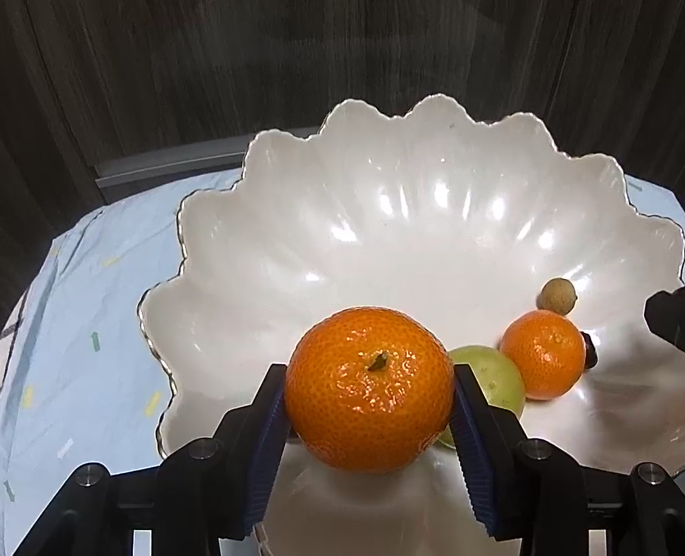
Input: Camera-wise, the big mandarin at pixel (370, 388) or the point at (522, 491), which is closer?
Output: point at (522, 491)
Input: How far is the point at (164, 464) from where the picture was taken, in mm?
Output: 72
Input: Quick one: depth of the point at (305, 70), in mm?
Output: 380
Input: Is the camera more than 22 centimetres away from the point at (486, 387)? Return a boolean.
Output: False
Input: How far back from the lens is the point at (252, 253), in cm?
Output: 21.7
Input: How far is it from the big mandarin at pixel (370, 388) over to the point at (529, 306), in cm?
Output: 17.3
